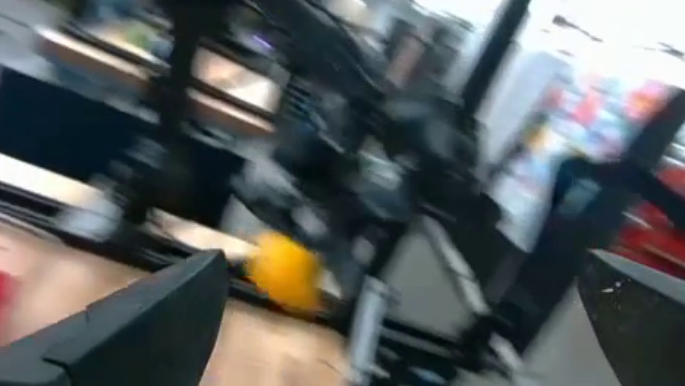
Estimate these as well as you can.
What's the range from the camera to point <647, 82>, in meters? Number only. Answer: 2.48
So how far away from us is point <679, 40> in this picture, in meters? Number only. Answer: 3.85
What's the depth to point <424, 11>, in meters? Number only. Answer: 4.89
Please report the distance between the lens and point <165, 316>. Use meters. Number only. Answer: 0.08
